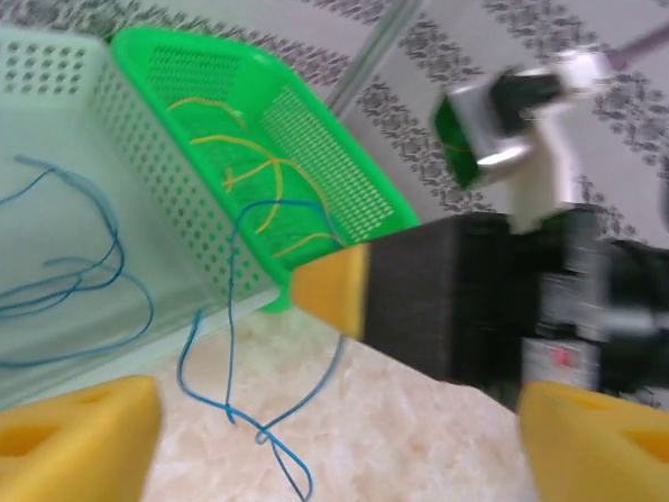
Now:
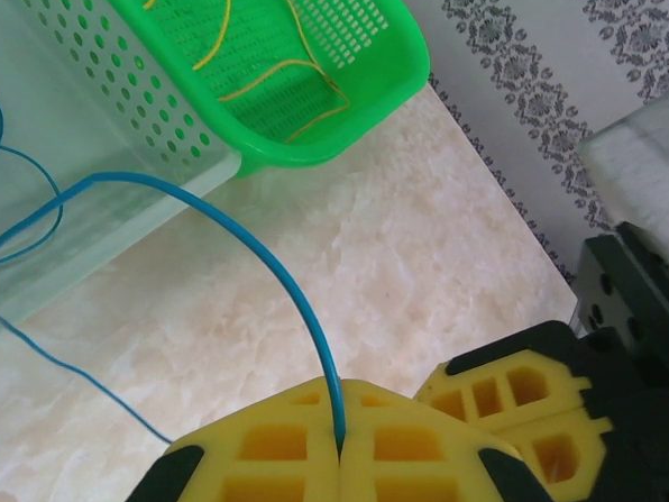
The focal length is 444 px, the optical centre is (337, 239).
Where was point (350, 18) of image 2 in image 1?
[365, 208]
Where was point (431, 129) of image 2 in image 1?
hidden
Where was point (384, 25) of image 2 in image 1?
[389, 212]
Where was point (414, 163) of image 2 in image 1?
hidden
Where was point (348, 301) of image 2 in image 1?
[356, 423]
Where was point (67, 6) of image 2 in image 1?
[180, 192]
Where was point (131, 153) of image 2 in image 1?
[200, 288]
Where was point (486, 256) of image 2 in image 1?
[486, 404]
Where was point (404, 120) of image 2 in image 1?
hidden
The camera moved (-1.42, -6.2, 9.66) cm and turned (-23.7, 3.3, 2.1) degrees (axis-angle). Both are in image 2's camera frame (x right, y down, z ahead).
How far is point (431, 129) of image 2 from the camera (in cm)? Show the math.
Same point in image 1: hidden, so can't triangulate
Depth by eye ≈ 54.6 cm
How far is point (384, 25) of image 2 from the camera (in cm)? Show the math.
Same point in image 1: (389, 212)
Lens distortion: small
Without the rotation = (389, 212) rotated by (23.7, -3.3, -2.1) degrees = (363, 10)
Parallax in x = 363 - 384 = -21 px
Pixels from centre = 363 - 337 = 26 px
Depth = (focal length * move right - pixels from centre * move ahead) / parallax = (444 * (-1.42) - 26 * 9.66) / (-21) = (-630.48 - 251.16) / (-21) = -881.64 / (-21) = 42.0 cm
